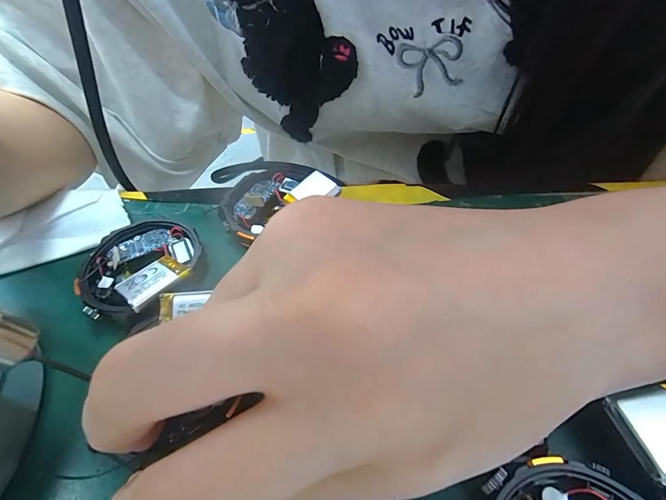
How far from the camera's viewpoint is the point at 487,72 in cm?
17.4

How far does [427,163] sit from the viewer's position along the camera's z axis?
0.829 feet

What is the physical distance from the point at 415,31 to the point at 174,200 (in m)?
0.150

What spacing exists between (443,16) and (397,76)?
0.035 metres

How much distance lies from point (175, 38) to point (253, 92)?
50 millimetres

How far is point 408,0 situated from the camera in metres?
0.163

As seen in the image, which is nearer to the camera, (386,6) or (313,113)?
(386,6)

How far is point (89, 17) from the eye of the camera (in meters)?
0.179

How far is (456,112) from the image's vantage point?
17.7 centimetres

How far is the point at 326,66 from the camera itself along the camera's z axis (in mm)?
175

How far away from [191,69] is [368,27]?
129 mm

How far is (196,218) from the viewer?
0.170 metres

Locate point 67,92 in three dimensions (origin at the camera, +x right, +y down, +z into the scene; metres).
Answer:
(-0.164, -0.097, 0.210)

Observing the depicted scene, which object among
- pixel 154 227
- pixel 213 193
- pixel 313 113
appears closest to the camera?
pixel 154 227

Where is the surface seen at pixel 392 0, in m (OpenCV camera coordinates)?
(0.029, -0.119, 0.162)

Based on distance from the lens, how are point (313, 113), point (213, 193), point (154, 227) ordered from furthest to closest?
1. point (313, 113)
2. point (213, 193)
3. point (154, 227)

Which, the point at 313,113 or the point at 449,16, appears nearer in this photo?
the point at 449,16

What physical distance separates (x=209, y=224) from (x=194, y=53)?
0.114m

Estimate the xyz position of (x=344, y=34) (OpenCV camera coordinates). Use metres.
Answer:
(0.006, -0.103, 0.161)

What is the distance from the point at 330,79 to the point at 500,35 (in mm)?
84

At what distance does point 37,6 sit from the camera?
0.597 ft

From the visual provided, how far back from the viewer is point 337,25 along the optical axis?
0.519 feet
